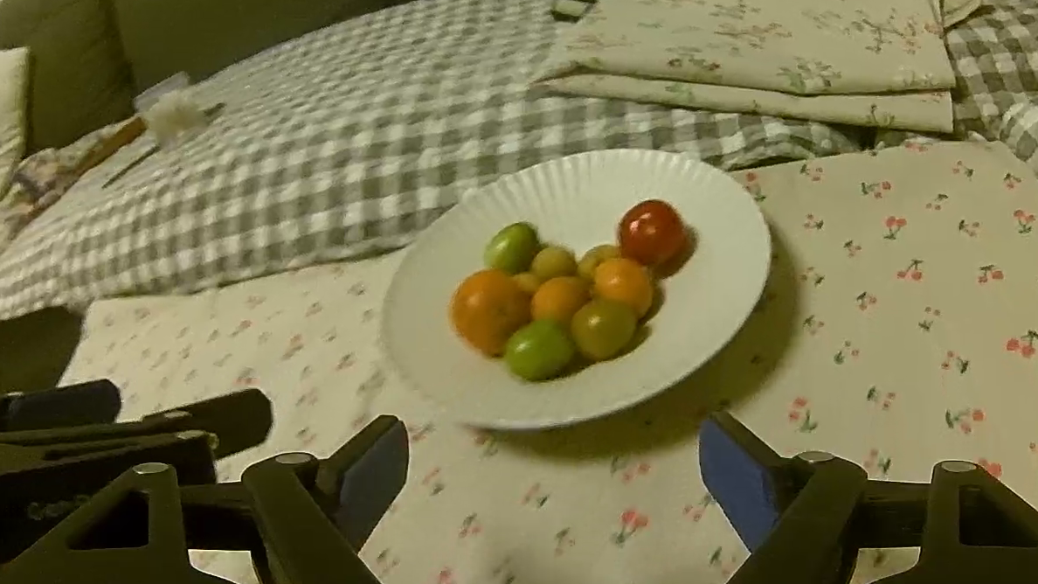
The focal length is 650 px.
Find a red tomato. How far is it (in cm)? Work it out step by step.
Pixel: (648, 231)
Edges: (620, 248), (680, 218)
Apparent size = √((680 - 620)² + (248 - 218)²) = 67 px
Actual size ≈ 3.6 cm
Depth = focal length × actual size / apparent size = 650 × 3.6 / 67 = 34.9 cm
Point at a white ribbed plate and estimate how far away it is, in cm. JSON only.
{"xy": [576, 199], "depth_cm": 41.0}
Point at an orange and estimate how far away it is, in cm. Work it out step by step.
Pixel: (488, 306)
Edges: (464, 337), (514, 279)
Apparent size = √((514 - 464)² + (337 - 279)²) = 77 px
Actual size ≈ 3.9 cm
Depth = focal length × actual size / apparent size = 650 × 3.9 / 77 = 32.9 cm
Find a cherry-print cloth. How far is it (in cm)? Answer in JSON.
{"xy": [935, 314], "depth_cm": 27.8}
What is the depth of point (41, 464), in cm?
11.6
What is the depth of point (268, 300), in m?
0.471
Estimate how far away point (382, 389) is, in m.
0.362
